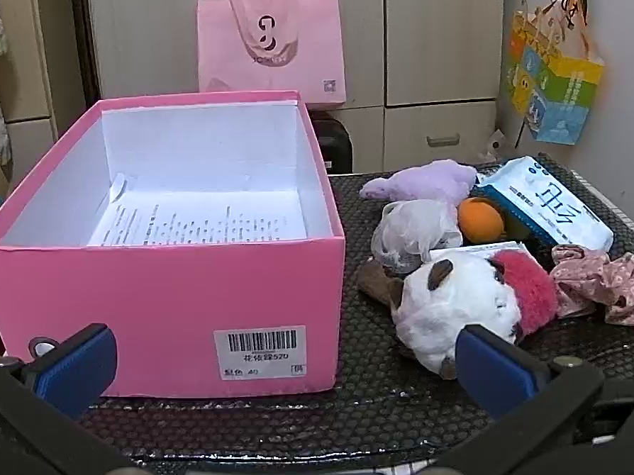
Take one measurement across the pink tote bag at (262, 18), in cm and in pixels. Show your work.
Real size ~ 31.3 cm
Endpoints: (196, 20), (339, 16)
Size in the image = sqrt((339 - 196)**2 + (20 - 16)**2) = 143 px
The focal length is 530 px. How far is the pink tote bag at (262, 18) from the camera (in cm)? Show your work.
Depth = focal length * real size / size in the image = 530 * 31.3 / 143 = 116.0 cm
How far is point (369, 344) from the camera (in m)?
0.35
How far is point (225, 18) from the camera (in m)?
1.11
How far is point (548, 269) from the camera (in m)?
0.41
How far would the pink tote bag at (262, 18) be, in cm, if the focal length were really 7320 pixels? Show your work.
Depth = focal length * real size / size in the image = 7320 * 31.3 / 143 = 1602.2 cm
